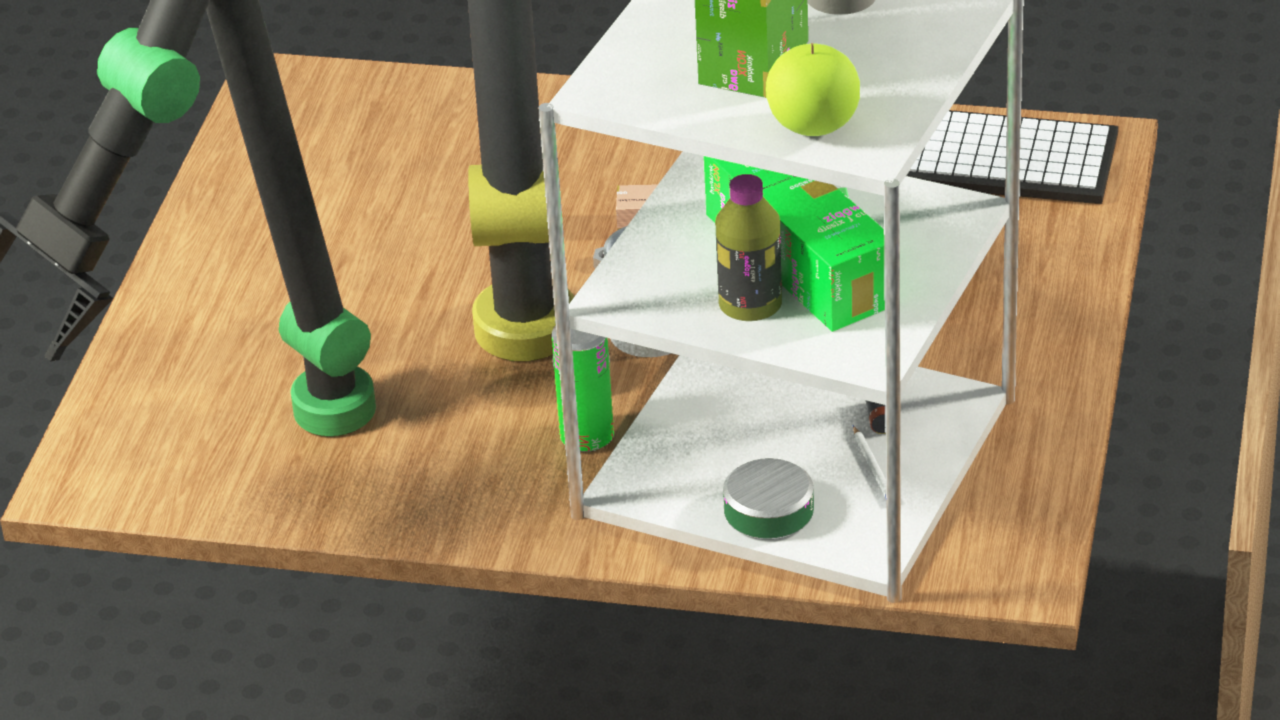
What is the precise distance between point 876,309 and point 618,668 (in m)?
1.08

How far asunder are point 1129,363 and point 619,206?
43.46 inches

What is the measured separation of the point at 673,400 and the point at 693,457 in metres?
0.09

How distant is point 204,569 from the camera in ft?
14.56

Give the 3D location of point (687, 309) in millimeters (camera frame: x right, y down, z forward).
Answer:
(43, -46, 3312)

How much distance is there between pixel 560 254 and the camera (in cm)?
326.7

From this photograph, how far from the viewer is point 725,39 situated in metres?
3.15

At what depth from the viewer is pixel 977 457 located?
350.6cm

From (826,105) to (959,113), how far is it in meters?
0.88

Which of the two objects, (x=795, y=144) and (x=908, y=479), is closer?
(x=795, y=144)

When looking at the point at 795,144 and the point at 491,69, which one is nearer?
the point at 795,144

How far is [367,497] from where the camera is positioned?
3503 millimetres

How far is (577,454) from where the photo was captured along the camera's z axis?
3414 mm

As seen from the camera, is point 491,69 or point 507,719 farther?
point 507,719

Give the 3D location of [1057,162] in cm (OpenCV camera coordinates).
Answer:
(44.2, -20.9, 385.3)

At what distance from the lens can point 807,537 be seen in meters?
3.40

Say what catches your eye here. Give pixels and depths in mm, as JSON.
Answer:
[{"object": "can", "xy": [768, 498], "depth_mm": 3397}, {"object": "box", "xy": [815, 242], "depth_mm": 3258}]

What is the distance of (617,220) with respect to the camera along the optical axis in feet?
12.45
